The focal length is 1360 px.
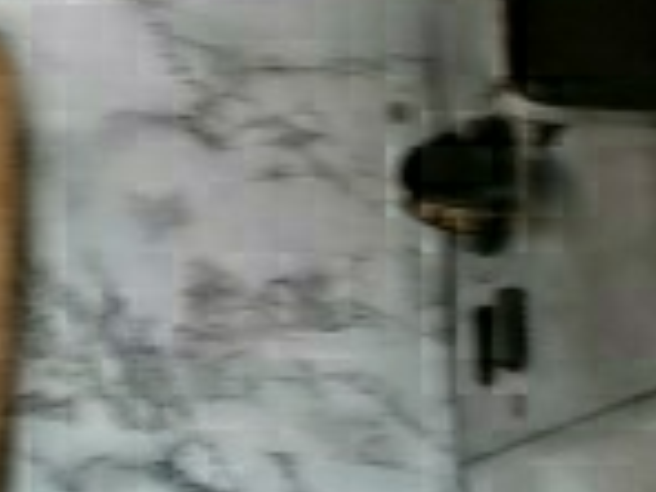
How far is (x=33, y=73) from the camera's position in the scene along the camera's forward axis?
0.320 meters

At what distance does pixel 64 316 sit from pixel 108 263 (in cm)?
1.6

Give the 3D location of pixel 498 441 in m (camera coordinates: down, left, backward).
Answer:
(0.037, -0.033, -0.267)

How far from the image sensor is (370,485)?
310 mm

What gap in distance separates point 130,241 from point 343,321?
0.053m

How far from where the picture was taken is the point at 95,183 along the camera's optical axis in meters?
0.316

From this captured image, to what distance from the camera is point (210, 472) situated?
0.304m

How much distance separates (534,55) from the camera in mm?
190

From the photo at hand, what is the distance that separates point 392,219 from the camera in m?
0.328

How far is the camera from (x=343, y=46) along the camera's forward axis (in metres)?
0.338

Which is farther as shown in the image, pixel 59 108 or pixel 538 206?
pixel 59 108

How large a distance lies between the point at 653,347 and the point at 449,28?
14.6cm

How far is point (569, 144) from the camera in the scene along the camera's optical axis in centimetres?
24.0

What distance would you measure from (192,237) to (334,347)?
0.042 meters

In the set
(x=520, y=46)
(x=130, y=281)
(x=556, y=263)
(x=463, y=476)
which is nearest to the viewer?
(x=520, y=46)

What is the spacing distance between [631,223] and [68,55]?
160 millimetres

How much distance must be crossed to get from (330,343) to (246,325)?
2.0 cm

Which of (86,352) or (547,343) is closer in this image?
(547,343)

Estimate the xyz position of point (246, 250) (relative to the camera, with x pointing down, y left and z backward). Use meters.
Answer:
(0.001, 0.019, -0.319)

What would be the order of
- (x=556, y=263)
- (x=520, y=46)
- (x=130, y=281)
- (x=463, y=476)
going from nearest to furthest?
1. (x=520, y=46)
2. (x=556, y=263)
3. (x=463, y=476)
4. (x=130, y=281)

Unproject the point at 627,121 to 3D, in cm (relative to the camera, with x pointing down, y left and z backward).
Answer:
(-2.0, -4.7, -21.8)

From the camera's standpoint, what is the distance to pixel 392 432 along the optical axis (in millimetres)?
314

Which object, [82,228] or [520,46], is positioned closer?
[520,46]
